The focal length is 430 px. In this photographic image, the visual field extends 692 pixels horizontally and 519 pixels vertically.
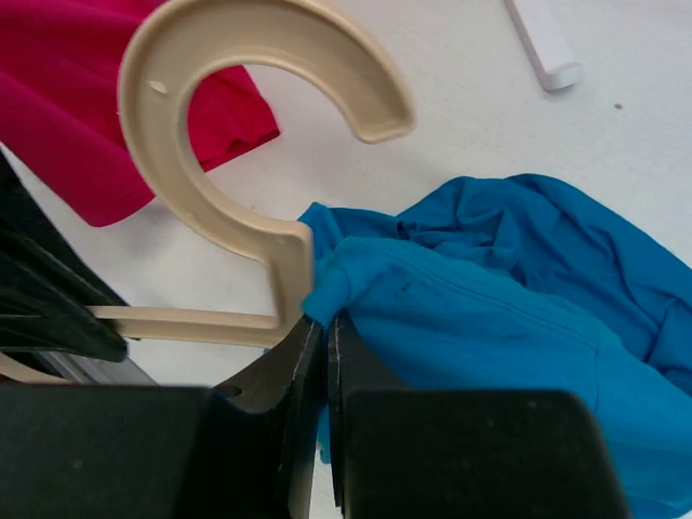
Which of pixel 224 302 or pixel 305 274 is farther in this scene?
pixel 224 302

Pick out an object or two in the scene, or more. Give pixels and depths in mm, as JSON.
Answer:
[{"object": "t-shirt", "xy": [487, 314], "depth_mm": 166}]

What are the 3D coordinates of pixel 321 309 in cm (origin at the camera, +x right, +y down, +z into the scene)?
(-0.7, 1.3, 12.8)

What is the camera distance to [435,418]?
33 mm

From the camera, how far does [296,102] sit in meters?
0.47

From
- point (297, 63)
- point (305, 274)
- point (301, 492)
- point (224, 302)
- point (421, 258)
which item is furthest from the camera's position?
point (224, 302)

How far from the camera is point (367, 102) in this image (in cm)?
9.6

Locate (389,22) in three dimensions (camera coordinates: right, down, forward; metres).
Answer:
(0.049, -0.274, 0.473)

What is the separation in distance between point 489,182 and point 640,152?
144 mm

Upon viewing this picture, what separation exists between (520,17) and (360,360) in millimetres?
463

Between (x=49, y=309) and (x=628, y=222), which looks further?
(x=628, y=222)

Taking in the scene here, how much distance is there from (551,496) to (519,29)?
0.51m

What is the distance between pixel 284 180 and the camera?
0.45 m

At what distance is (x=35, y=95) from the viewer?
0.950ft

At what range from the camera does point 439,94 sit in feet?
1.45

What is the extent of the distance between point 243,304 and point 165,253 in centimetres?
11.0

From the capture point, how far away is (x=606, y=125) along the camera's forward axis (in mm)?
401

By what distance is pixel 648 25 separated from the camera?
0.42m
